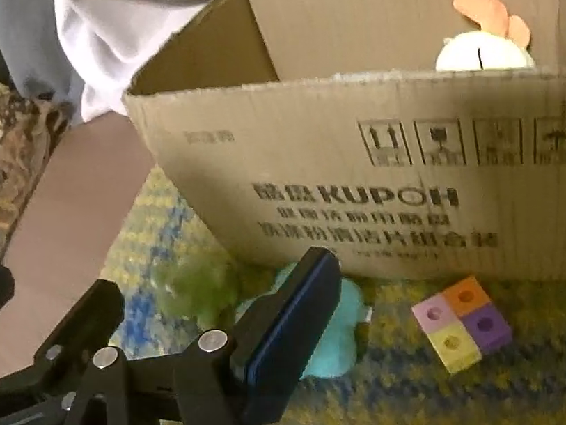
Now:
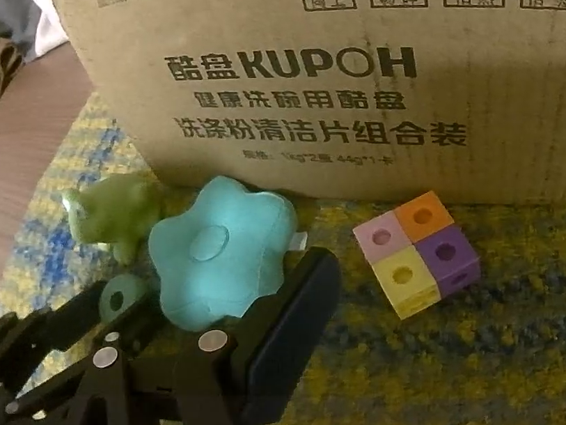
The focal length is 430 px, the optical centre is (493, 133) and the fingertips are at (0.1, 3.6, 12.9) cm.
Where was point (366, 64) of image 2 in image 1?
[420, 198]
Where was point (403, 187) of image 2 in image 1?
[449, 272]
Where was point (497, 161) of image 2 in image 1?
[523, 255]
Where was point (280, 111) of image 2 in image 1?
[351, 223]
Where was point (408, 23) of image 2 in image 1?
[451, 174]
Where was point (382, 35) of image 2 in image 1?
[432, 181]
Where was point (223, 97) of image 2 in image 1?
[302, 212]
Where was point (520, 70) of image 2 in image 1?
[536, 201]
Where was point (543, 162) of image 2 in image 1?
[558, 255]
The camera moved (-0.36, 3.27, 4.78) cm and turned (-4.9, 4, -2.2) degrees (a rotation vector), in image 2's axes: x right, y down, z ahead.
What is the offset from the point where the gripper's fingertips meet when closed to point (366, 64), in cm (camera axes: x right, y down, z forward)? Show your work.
Same point in image 1: (420, 198)
Lens distortion: small
With the camera's turn undone = (420, 198) rotated by (4.9, -4, 2.2) degrees = (388, 158)
Parallax in y = 158 - 64 = 94 px
Pixels from centre = 158 - 133 = 25 px
Depth = (focal length * move down - pixels from centre * move ahead) / parallax = (430 * 3.27 - 25 * 4.78) / 94 = (1406.1 - 119.5) / 94 = 1286.6 / 94 = 13.7 cm
Right of the camera ≈ -4.2 cm
Down from the camera ≈ -2.3 cm
From the fingertips = (right, down, depth) - fingertips = (-4.2, -2.3, 13.7) - (0.1, 3.6, 12.9) = (-4.3, -5.9, 0.8) cm
Is that point where the fingertips would close? no
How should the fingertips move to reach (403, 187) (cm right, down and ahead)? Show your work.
Same point in image 1: (449, 272)
Lens distortion: too large to triangulate
Estimated depth ≈ 18.5 cm
Right of the camera = (x - centre x) * depth / focal length = (403 - 493) * 18.5 / 430 = -3.9 cm
Down from the camera = (y - centre y) * depth / focal length = (187 - 133) * 18.5 / 430 = 2.3 cm
From the fingertips = (right, down, depth) - fingertips = (-3.9, 2.3, 18.5) - (0.1, 3.6, 12.9) = (-4.0, -1.3, 5.6) cm
Is that point where the fingertips would close? no
